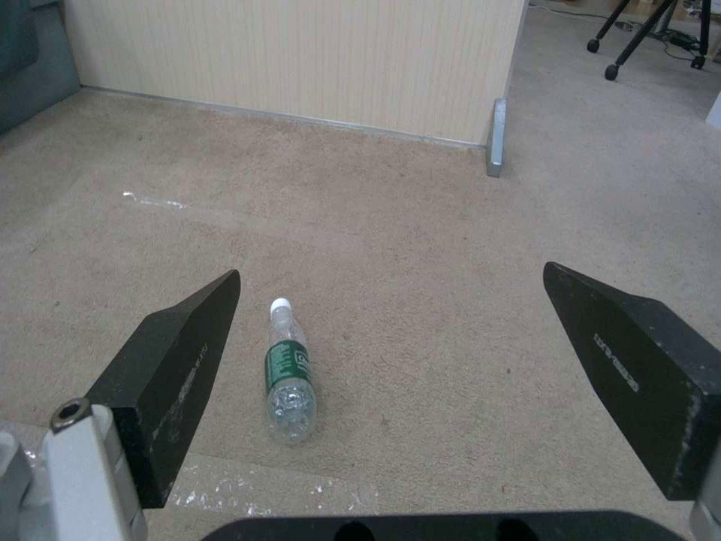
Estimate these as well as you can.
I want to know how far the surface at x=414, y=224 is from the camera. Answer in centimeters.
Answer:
80.1 cm
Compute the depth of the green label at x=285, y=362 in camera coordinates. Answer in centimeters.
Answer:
46.3 cm
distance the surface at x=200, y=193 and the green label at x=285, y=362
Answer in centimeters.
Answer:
47.4 cm
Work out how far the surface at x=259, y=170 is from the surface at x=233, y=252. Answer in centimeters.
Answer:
24.7 cm
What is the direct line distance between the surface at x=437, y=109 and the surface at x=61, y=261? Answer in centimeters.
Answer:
91.6 cm
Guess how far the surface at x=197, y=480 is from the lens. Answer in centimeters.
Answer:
42.1 cm
